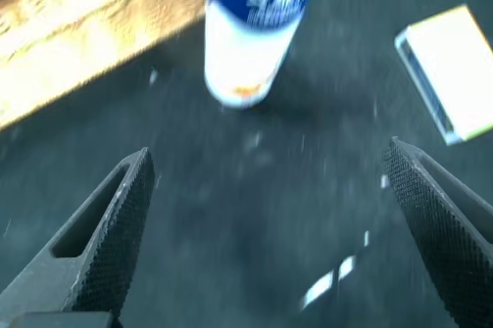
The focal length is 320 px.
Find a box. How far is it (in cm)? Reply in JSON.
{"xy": [460, 73], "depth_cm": 25.1}
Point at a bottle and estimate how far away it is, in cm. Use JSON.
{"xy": [250, 39], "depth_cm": 15.2}
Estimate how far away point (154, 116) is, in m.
0.234
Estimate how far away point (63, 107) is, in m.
0.227
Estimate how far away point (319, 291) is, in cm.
22.4
